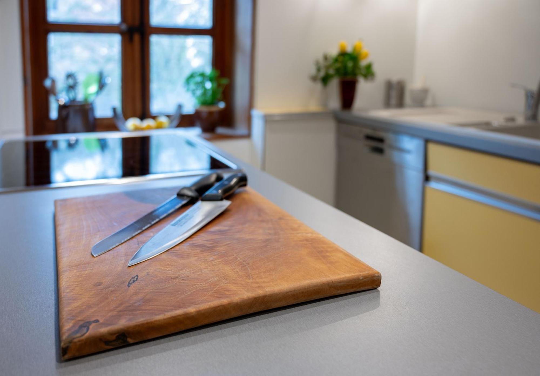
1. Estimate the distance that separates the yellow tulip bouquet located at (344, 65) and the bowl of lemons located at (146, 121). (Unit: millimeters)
Just about 992 mm.
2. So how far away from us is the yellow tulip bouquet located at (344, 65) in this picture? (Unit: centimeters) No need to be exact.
The depth is 391 cm.
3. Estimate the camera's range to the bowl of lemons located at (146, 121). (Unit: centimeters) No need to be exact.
374 cm or so.
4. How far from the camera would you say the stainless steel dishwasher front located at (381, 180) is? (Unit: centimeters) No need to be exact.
About 371 cm.
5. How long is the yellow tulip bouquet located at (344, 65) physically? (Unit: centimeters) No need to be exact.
I'd guess 30 cm.
